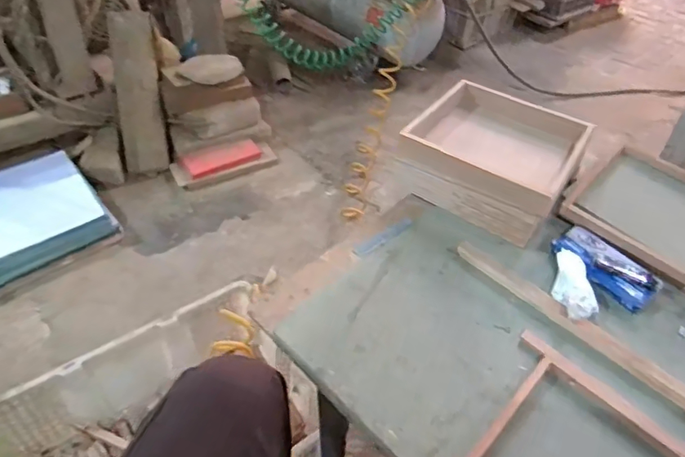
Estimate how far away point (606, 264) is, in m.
0.628
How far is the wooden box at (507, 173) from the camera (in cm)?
75.4
